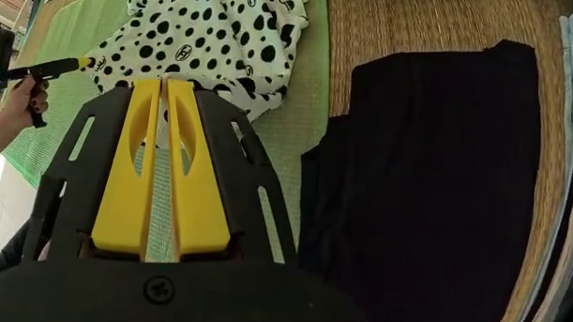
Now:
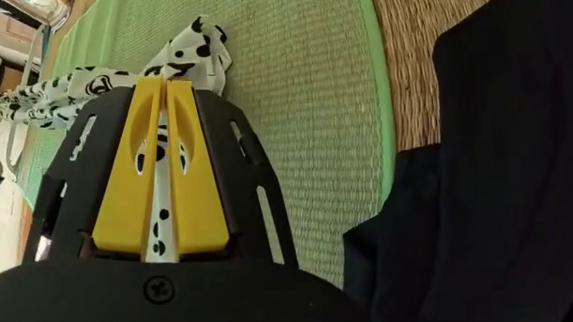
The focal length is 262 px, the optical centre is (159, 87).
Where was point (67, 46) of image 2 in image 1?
[66, 21]
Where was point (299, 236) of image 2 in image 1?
[274, 161]
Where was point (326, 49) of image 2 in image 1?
[298, 63]
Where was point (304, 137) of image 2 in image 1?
[280, 108]
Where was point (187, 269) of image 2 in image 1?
on the gripper
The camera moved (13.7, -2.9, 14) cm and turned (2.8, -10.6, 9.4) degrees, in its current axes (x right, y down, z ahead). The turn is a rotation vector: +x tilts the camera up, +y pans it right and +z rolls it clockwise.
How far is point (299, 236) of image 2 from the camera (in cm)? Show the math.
Match in image 1: (274, 161)
Lens distortion: too large to triangulate
Depth ~ 17.5 cm
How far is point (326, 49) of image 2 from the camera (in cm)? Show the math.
Match in image 1: (298, 63)
Lens distortion: too large to triangulate
Depth ~ 20.0 cm
